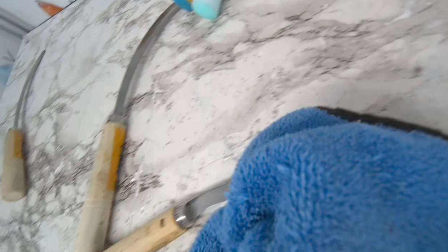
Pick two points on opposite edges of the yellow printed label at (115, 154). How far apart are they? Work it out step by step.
Physical size ≈ 6.3 cm
Edge pixels: (111, 190), (120, 126)
Apparent size = sqrt((120 - 111)^2 + (190 - 126)^2) = 65 px
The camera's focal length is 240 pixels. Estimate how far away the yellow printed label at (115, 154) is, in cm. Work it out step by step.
Depth = focal length * physical size / apparent size = 240 * 6.3 / 65 = 23.3 cm
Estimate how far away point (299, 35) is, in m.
0.188
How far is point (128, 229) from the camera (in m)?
0.225
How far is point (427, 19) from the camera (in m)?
0.146
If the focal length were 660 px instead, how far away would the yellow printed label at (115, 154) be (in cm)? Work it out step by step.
Depth = focal length * physical size / apparent size = 660 * 6.3 / 65 = 64.0 cm
